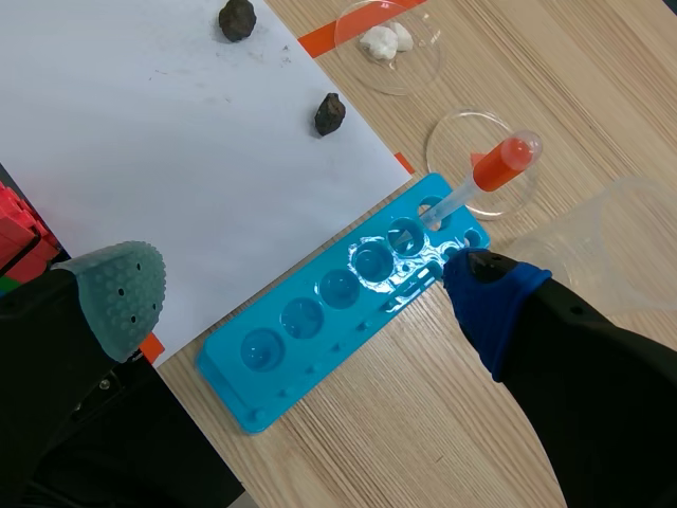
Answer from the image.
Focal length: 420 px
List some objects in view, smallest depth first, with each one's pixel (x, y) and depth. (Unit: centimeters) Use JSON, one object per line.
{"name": "plastic tube with orange band", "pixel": [522, 149], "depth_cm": 15.0}
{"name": "blue test tube rack", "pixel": [260, 362], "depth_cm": 19.6}
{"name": "white paper sheet", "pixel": [121, 120], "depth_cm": 26.6}
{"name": "dark brown rock", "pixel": [330, 115], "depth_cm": 28.4}
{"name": "dark brown rock", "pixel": [237, 19], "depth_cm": 28.7}
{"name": "white chunk", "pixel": [381, 42], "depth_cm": 31.8}
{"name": "white chunk", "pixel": [405, 41], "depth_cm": 33.0}
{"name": "clear petri dish", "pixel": [462, 133], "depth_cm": 33.1}
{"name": "clear petri dish", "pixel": [408, 72], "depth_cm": 33.3}
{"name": "clear plastic cup", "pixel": [617, 249], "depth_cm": 34.3}

